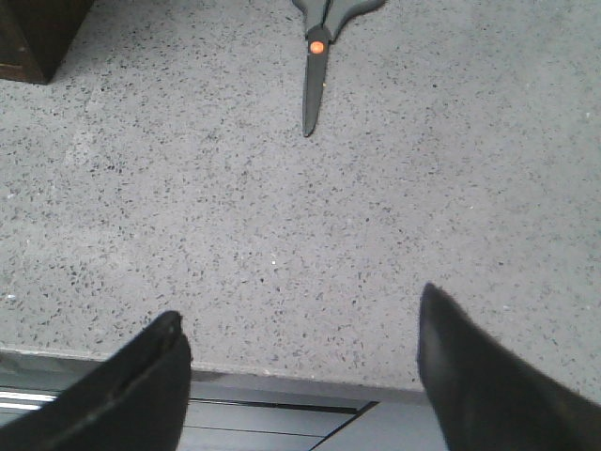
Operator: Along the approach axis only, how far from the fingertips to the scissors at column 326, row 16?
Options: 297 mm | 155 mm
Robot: 297 mm
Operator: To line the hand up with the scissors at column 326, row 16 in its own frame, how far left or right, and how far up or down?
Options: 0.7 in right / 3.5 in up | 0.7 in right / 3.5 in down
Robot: 0.7 in right / 3.5 in up
